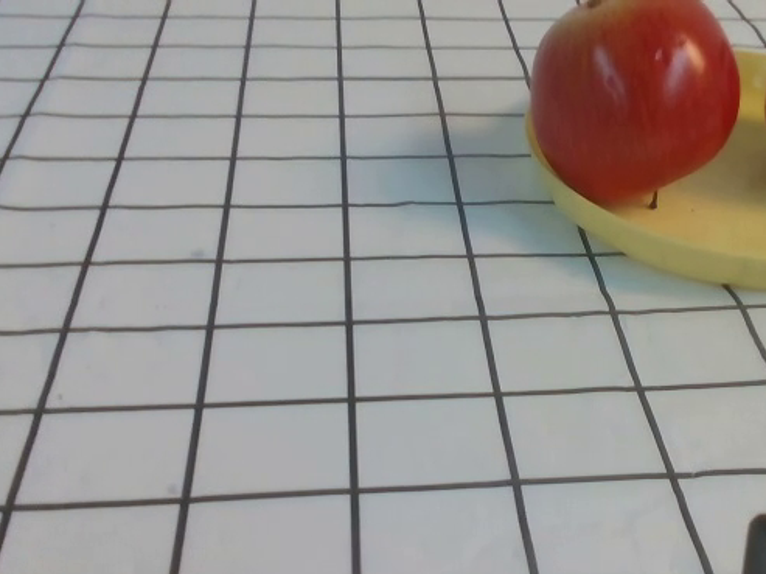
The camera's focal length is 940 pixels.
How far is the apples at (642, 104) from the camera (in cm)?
35.7
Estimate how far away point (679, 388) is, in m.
0.31
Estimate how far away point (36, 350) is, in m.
0.31
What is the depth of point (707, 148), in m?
0.36
